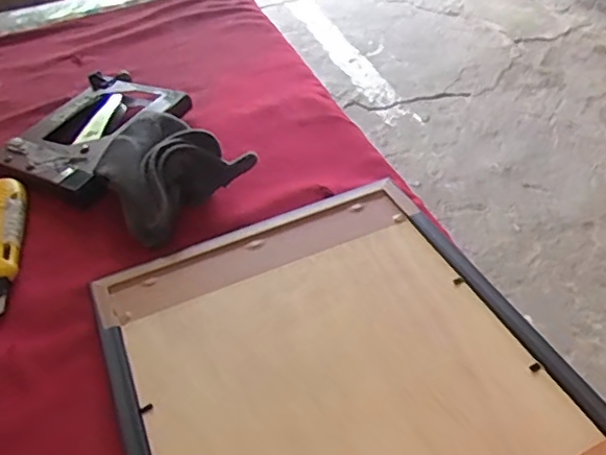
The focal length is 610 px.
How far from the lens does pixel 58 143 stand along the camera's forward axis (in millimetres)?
580

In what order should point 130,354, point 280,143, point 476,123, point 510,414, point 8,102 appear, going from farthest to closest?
point 476,123, point 8,102, point 280,143, point 130,354, point 510,414

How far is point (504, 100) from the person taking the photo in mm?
2181

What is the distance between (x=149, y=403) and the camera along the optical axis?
357 mm

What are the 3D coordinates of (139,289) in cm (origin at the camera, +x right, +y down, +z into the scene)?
(-11.3, 4.3, 42.5)

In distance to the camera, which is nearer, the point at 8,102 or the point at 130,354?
the point at 130,354

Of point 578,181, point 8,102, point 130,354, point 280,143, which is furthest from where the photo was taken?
point 578,181

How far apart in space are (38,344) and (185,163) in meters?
0.18

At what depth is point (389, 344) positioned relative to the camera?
0.37 metres

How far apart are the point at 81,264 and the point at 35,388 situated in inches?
4.09

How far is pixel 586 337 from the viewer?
4.453ft

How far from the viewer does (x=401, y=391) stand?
0.35 metres

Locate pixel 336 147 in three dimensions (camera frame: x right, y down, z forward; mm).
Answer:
(30, -72, 550)

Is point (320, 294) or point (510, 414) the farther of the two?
point (320, 294)

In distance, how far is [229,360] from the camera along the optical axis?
1.239 feet

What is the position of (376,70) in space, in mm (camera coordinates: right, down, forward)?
(293, -629, 2449)

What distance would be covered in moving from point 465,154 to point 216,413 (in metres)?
1.70

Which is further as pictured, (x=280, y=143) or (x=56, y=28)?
(x=56, y=28)

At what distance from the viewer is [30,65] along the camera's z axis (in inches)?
30.06

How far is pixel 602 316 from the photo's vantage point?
1394 millimetres

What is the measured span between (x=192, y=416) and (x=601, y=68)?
2432mm

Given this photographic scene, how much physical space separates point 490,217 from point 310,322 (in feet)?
4.58

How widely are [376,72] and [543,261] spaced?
119.0cm
